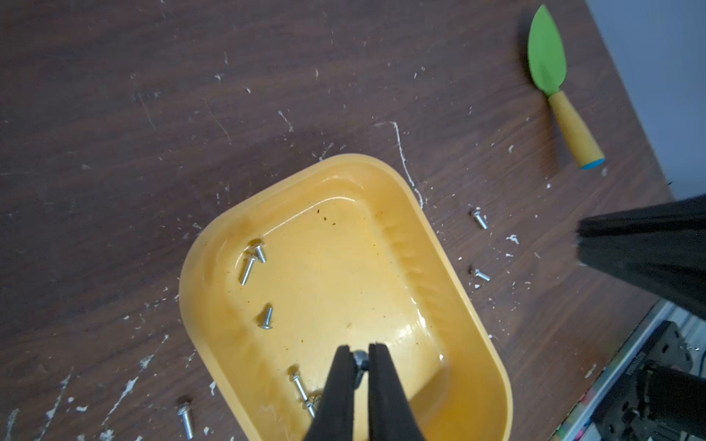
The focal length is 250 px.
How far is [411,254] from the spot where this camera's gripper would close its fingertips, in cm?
13.5

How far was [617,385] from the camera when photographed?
312mm

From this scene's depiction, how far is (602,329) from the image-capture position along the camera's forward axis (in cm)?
32.2

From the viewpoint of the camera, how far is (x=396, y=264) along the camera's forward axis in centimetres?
24.1

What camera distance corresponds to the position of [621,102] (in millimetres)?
392

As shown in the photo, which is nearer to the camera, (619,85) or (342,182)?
(342,182)

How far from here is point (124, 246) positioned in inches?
7.31

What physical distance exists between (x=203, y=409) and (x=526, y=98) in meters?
0.47

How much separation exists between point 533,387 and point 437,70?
35.7cm

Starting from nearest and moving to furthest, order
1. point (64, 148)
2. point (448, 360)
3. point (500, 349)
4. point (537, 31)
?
1. point (64, 148)
2. point (448, 360)
3. point (500, 349)
4. point (537, 31)

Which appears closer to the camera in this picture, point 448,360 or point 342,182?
point 342,182

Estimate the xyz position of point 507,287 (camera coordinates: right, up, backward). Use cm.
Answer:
(17.4, -7.5, -28.4)

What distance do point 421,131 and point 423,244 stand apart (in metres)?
0.14

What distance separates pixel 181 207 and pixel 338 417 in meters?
0.20

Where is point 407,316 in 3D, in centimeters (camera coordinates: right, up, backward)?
(5.1, -9.0, -24.1)

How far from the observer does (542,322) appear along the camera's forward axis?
0.29 m

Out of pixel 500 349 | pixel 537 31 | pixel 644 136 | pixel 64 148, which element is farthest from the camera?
pixel 644 136

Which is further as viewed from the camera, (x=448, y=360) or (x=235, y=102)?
(x=448, y=360)

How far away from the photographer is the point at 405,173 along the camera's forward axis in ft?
0.86

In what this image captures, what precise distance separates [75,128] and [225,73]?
11.6 cm

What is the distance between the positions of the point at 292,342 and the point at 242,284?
0.06 m

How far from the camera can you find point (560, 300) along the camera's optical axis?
0.31 m

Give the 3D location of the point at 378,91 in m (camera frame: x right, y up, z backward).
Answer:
(0.025, 0.126, -0.264)

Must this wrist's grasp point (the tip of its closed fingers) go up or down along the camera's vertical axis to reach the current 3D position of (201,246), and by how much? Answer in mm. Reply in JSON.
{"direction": "up", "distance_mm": 35}

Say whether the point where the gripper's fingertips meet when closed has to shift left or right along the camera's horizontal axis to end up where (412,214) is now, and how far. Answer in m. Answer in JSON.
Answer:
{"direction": "right", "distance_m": 0.043}

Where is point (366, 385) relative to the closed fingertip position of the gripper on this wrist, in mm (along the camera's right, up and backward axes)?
(10, -90, -126)

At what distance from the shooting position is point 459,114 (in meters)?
0.29
